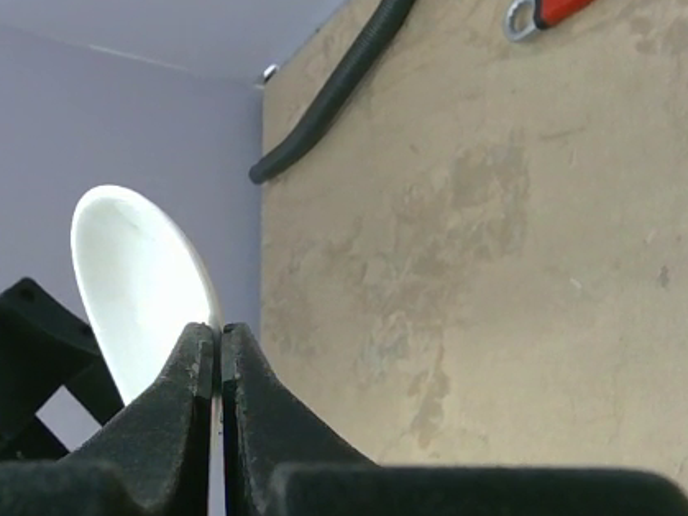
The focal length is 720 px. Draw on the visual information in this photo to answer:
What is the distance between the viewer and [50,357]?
0.295 meters

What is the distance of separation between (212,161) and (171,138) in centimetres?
5.6

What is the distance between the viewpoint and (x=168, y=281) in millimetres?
152

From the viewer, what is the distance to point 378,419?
1.873 feet

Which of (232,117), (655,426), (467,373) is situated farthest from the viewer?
(232,117)

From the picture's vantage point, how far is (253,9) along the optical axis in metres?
0.750

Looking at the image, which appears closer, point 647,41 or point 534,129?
point 647,41

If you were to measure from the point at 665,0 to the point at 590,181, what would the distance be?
0.322 feet

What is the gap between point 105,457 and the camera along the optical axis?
0.077 metres

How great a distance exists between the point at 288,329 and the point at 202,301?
583 mm

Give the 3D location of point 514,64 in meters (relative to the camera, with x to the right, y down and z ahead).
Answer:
(0.108, -0.125, 0.489)

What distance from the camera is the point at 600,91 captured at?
427 millimetres

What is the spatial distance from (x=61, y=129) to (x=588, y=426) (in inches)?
24.29

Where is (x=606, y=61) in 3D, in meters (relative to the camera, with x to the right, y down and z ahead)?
(0.143, -0.109, 0.425)

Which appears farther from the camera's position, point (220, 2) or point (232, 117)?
point (232, 117)

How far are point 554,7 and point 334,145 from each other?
0.904 feet

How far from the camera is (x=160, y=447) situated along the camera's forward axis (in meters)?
0.081

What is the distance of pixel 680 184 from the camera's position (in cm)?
37.9

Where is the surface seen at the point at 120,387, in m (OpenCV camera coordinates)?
(-0.055, 0.032, 0.168)

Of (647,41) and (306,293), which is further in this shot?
(306,293)

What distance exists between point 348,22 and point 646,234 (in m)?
0.396

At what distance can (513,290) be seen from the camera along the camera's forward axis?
466 millimetres

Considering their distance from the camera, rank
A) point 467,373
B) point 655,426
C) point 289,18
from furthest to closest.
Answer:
point 289,18, point 467,373, point 655,426
